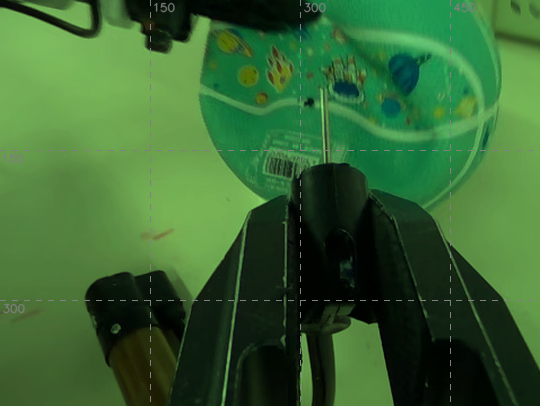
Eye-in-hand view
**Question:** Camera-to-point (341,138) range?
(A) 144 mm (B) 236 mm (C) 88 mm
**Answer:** B

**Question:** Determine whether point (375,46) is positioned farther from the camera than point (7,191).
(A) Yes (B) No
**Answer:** B

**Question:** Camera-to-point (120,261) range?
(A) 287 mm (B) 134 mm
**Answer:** A

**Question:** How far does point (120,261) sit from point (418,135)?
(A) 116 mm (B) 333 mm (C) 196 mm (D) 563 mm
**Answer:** C

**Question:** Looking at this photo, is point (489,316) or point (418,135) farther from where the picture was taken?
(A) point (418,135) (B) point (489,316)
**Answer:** A

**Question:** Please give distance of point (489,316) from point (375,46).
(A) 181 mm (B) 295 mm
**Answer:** A

